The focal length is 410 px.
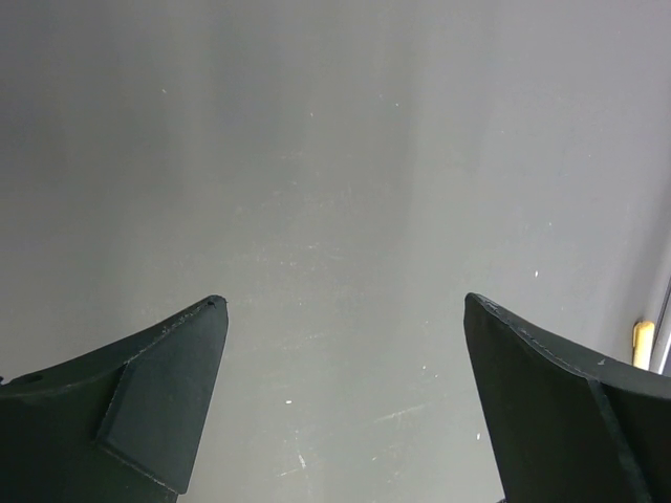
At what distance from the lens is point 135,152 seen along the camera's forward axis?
208 millimetres

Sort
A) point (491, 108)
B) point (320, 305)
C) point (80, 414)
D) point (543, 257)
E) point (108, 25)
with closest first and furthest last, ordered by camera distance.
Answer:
point (80, 414) < point (108, 25) < point (320, 305) < point (491, 108) < point (543, 257)

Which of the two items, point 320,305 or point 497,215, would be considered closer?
point 320,305

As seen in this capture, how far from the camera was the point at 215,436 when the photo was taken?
274mm

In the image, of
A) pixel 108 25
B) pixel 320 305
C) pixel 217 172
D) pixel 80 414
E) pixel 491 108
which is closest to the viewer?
pixel 80 414

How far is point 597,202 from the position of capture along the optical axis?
43.7 cm

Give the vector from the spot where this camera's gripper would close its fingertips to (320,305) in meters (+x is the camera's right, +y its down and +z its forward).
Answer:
(-0.015, 0.018, 0.141)

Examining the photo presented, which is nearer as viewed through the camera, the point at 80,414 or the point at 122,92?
the point at 80,414

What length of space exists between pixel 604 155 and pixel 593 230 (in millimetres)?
81

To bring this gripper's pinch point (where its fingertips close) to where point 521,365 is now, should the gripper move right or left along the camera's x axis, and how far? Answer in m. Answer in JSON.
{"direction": "right", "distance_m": 0.043}

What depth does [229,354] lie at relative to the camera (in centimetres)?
26.3

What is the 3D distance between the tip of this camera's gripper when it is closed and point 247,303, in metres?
0.128

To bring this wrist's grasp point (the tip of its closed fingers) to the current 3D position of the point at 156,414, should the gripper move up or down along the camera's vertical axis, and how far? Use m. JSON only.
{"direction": "down", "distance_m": 0.019}

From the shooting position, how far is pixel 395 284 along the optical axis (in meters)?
0.321

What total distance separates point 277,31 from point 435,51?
117 mm

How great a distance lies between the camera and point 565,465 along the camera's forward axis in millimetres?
80

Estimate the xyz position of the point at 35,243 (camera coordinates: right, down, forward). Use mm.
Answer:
(-148, -4, 196)

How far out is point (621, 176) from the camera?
17.61 inches

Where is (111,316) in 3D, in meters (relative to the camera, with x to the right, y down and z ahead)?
(-0.125, 0.035, 0.222)

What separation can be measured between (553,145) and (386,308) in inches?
8.66

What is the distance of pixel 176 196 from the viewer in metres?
0.223

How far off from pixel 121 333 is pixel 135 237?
5.6 centimetres

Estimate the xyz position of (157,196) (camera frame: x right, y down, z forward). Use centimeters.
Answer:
(-9.8, -3.0, 21.8)

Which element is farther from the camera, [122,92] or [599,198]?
[599,198]

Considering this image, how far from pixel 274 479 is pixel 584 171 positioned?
40.4 centimetres

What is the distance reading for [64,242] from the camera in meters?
0.202
